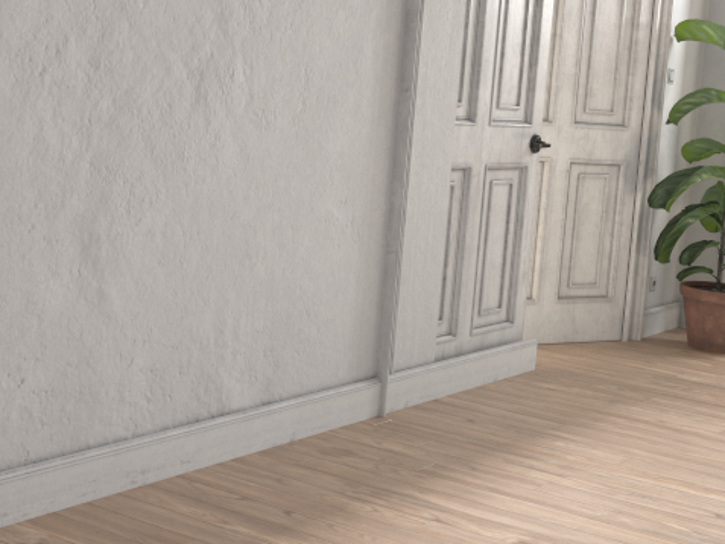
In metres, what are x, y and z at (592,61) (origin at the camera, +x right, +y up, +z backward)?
(1.11, 1.01, -6.43)

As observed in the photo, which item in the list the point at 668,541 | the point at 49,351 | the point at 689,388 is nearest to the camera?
the point at 49,351

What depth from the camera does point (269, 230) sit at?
4.25 m

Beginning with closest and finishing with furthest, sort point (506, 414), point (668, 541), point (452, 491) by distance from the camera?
point (668, 541) < point (452, 491) < point (506, 414)

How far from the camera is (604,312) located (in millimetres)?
6715

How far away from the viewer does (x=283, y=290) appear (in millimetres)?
4363

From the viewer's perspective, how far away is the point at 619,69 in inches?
257

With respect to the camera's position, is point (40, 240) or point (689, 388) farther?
point (689, 388)

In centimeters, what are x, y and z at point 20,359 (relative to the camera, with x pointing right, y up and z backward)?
(-87, -22, -347)

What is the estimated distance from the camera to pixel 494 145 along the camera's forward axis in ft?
17.9

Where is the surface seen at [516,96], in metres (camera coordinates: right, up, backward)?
(0.64, 0.73, -5.58)

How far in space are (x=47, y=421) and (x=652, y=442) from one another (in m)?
2.26

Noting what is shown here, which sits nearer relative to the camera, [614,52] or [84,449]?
[84,449]

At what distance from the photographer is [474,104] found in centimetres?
526

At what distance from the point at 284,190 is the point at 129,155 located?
725 millimetres

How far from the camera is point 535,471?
4.37 metres

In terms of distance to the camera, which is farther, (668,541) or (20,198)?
(668,541)

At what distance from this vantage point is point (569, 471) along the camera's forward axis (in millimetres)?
4400

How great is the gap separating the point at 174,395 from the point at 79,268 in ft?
1.91

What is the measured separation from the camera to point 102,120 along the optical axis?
3575mm

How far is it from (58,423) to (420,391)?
182 centimetres

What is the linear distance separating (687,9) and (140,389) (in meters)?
4.20

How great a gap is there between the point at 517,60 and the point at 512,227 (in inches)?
28.0
